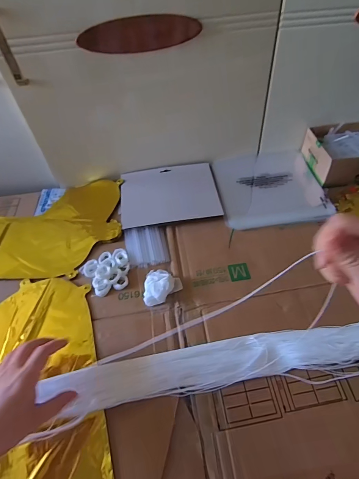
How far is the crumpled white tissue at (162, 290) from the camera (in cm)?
48.0
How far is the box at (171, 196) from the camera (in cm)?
61.9
